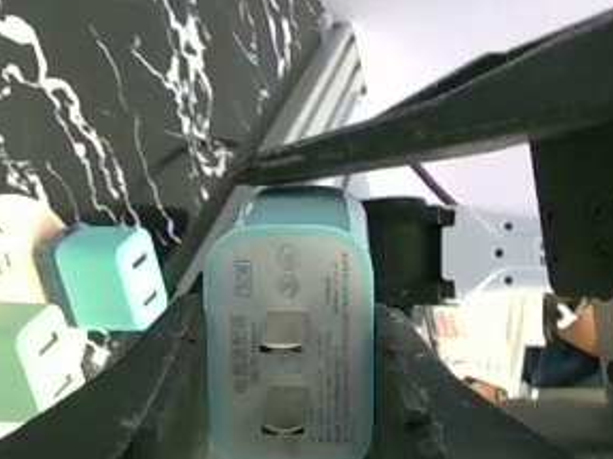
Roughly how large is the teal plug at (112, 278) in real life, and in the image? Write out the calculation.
True size: about 5.0 cm
Edges: (43, 278), (163, 278)
Apparent size = 163 - 43 = 120 px
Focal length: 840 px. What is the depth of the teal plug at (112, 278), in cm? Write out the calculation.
Distance = focal length * true size / apparent size = 840 * 5.0 / 120 = 35.0 cm
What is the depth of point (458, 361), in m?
1.131
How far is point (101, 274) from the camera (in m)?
0.343
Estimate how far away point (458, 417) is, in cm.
9.0
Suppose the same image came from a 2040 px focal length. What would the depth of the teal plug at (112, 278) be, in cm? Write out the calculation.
Distance = focal length * true size / apparent size = 2040 * 5.0 / 120 = 85.0 cm
